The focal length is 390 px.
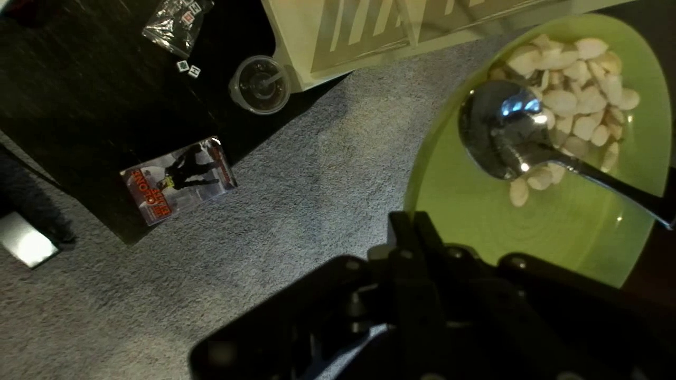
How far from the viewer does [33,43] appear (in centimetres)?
59.7

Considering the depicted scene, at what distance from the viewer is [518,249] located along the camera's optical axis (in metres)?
0.22

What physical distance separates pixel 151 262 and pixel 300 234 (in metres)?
0.47

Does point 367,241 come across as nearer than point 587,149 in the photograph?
No

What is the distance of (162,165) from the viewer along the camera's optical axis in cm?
69.1

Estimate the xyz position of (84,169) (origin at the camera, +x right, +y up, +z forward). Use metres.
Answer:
(-0.436, 0.040, 0.658)

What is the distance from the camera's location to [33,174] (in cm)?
95.6

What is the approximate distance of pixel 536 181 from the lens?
215 millimetres

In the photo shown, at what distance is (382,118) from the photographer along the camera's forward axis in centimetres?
140.5

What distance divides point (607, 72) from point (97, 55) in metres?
0.72

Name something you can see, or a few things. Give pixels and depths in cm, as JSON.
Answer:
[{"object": "metal spoon", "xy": [494, 130], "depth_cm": 18.5}]

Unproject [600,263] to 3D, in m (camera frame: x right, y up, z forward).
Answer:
(0.163, -0.044, 0.243)

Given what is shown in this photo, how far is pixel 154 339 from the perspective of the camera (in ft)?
3.82

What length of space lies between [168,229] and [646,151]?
3.737ft

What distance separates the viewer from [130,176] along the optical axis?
2.197 feet

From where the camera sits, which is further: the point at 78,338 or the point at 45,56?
the point at 78,338

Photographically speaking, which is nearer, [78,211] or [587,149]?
[587,149]
